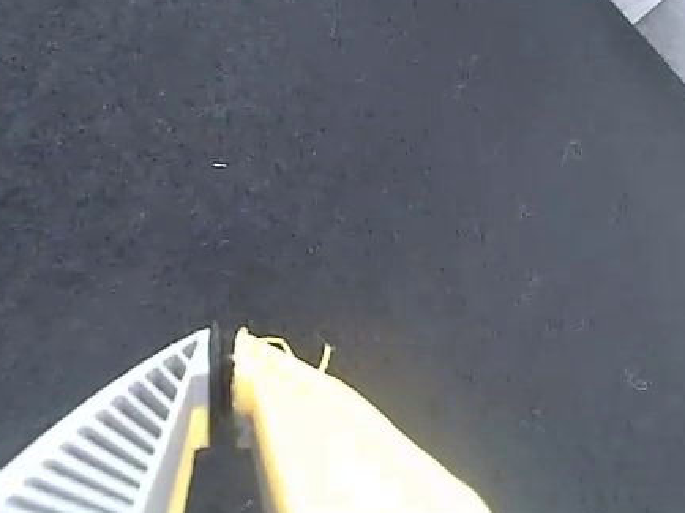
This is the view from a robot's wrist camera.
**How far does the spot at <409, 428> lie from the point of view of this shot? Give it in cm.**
23.0

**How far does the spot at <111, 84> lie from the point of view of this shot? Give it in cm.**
18.7

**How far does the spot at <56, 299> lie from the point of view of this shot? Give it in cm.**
16.6

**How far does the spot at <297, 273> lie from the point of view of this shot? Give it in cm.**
21.4

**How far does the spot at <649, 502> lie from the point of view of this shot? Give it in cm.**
30.1

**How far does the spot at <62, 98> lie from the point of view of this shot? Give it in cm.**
17.7

